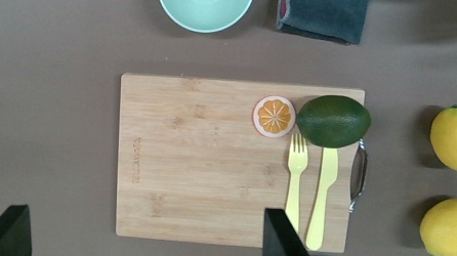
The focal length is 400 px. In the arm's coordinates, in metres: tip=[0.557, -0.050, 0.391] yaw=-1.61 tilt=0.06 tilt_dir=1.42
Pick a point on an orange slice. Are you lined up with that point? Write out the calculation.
Orange slice: at (273, 117)
Where the gripper would land: (183, 86)
Gap right in the picture ≈ 0.120 m
Gap up in the picture ≈ -0.041 m
Picture right, in the arm's axes = (cos(yaw), sin(yaw)) = (cos(-1.61), sin(-1.61)) = (-0.039, -0.999)
Picture up, in the arm's axes = (-sin(yaw), cos(yaw)) = (0.999, -0.039)
Move = gap right × picture right + gap up × picture up = 0.120 × (-0.039, -0.999) + (-0.041) × (0.999, -0.039) = (-0.046, -0.118) m
New position = tip + move = (0.557, -0.050) + (-0.046, -0.118) = (0.511, -0.168) m
Distance to move = √((-0.046)² + (-0.118)²) = 0.127 m
Lined up (within 0.02 m)? 0.127 ≥ 0.02, so no
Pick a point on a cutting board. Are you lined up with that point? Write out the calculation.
Cutting board: at (200, 174)
Where the gripper would land: (183, 86)
Gap right in the picture ≈ 0.022 m
Gap up in the picture ≈ -0.124 m
Picture right, in the arm's axes = (cos(yaw), sin(yaw)) = (cos(-1.61), sin(-1.61)) = (-0.039, -0.999)
Picture up, in the arm's axes = (-sin(yaw), cos(yaw)) = (0.999, -0.039)
Move = gap right × picture right + gap up × picture up = 0.022 × (-0.039, -0.999) + (-0.124) × (0.999, -0.039) = (-0.125, -0.017) m
New position = tip + move = (0.557, -0.050) + (-0.125, -0.017) = (0.432, -0.067) m
Distance to move = √((-0.125)² + (-0.017)²) = 0.126 m
Lined up (within 0.02 m)? 0.126 ≥ 0.02, so no
